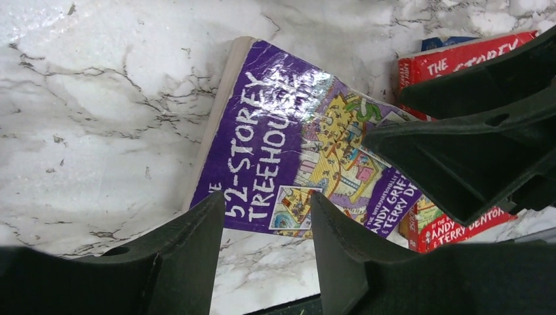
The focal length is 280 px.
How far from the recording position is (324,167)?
22.3cm

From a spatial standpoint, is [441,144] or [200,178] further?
[200,178]

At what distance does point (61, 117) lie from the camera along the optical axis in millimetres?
169

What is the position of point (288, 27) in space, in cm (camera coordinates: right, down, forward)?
(0.6, -10.0, 21.2)

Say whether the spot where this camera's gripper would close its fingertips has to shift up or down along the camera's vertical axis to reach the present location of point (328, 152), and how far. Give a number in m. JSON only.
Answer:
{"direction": "up", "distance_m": 0.025}

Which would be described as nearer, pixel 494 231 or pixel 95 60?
pixel 95 60

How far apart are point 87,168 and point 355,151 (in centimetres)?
19.0

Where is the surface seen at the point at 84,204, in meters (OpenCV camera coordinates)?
(-0.130, 0.029, 0.186)

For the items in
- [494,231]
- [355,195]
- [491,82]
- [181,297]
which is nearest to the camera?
[181,297]

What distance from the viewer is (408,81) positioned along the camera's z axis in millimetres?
231

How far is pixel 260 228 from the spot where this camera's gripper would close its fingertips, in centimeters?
8.1

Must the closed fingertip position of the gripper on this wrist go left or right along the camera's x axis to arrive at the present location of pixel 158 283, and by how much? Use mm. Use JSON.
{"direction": "left", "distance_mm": 22}

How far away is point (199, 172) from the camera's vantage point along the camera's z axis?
0.19 meters

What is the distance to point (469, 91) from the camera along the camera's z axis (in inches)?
7.86

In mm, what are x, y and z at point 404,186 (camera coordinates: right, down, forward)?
(111, 23, 253)

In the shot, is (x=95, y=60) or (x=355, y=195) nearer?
(x=95, y=60)

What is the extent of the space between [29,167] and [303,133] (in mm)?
173

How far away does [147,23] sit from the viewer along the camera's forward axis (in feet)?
0.57

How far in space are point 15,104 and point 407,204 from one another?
29.7cm

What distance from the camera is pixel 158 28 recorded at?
17.8cm

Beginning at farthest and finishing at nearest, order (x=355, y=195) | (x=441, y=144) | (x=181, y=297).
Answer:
(x=355, y=195) → (x=441, y=144) → (x=181, y=297)

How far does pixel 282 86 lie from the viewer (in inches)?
7.32

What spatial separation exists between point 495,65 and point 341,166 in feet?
0.40

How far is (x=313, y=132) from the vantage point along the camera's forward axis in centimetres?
20.8

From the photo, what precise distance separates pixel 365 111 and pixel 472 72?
74mm

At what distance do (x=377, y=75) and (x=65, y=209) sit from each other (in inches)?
10.37

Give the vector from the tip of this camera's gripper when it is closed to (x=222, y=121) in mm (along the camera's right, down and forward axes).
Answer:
(-29, -44, 30)
